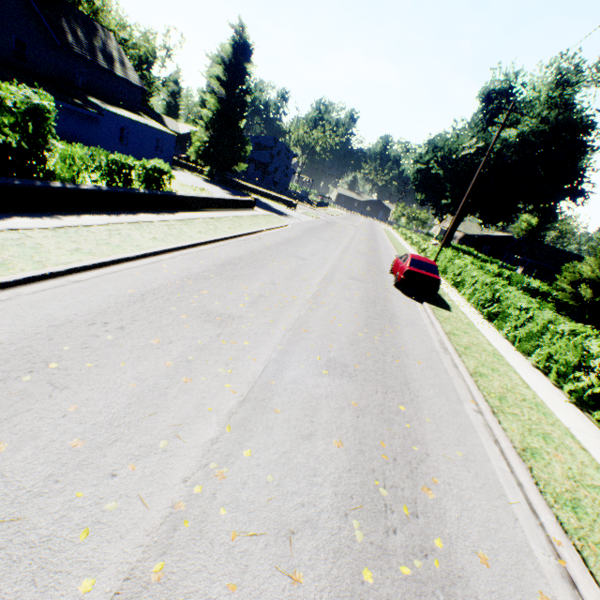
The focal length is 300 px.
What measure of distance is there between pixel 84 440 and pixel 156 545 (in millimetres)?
1319

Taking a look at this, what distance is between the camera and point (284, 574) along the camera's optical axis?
8.48 ft

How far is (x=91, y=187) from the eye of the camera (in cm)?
968

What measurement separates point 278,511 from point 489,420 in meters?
4.86

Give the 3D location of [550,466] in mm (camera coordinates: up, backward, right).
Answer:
(-2830, -5102, 4265)

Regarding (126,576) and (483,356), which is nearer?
(126,576)

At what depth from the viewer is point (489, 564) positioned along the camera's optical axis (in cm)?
328

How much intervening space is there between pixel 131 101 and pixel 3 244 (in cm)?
3637

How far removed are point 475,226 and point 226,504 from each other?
69.3 metres

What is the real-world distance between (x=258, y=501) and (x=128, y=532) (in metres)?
1.16

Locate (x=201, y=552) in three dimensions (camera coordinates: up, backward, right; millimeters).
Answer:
(-2135, -2535, -836)

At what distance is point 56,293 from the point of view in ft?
17.2

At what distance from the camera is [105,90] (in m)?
29.8

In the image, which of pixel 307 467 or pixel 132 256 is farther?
pixel 132 256

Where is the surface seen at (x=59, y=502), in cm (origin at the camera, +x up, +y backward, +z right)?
(-171, -254, -204)

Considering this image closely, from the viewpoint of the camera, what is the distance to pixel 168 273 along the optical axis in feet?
24.8

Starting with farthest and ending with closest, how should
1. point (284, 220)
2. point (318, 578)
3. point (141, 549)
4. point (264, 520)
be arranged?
point (284, 220) > point (264, 520) > point (318, 578) > point (141, 549)

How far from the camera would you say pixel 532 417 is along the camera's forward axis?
651cm

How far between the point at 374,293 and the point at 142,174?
453 inches

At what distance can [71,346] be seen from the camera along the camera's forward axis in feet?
13.8

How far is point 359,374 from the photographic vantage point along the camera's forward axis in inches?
238

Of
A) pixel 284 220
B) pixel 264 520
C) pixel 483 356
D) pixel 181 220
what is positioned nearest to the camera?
pixel 264 520

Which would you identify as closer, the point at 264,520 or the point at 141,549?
the point at 141,549
